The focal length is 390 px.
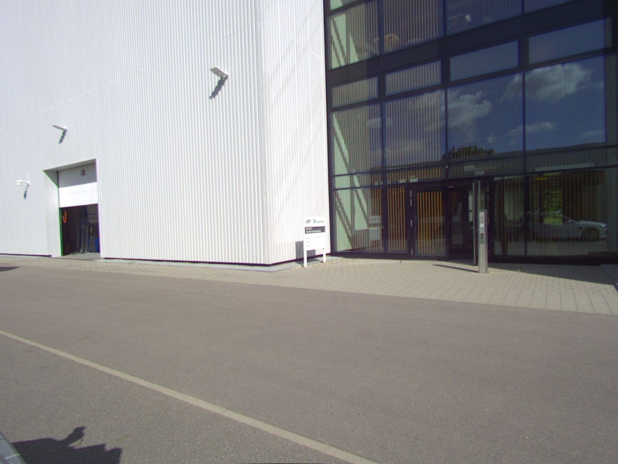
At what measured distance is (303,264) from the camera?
40.1ft

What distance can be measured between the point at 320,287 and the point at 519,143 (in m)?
7.43

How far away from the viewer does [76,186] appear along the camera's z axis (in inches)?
730

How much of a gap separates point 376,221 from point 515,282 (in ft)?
19.5

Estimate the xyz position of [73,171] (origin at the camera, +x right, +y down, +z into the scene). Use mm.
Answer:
(-11769, -2953, 18594)

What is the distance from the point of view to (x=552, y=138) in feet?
35.5

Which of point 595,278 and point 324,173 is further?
point 324,173

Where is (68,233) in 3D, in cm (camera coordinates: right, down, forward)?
(-1516, 10, 2342)

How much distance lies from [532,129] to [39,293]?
1374 cm

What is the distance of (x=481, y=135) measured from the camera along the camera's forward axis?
12.0 metres

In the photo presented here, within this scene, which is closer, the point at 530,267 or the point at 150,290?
the point at 150,290

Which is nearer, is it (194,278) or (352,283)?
(352,283)

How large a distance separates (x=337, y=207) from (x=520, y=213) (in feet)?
20.3

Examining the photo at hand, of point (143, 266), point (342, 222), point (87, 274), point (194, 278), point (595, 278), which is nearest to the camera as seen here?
point (595, 278)

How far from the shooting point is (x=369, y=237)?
627 inches

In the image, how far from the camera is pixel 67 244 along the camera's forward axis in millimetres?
22222

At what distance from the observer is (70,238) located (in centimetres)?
2340

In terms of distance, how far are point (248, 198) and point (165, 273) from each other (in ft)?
11.0

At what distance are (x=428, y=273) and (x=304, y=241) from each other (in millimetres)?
4546

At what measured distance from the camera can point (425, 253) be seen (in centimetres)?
1541

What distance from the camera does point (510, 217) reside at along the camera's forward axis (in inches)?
456

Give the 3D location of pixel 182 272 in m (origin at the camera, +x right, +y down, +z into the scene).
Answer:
(-3.84, 1.20, 11.54)

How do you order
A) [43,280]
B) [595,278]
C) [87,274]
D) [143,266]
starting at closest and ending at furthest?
[595,278], [43,280], [87,274], [143,266]
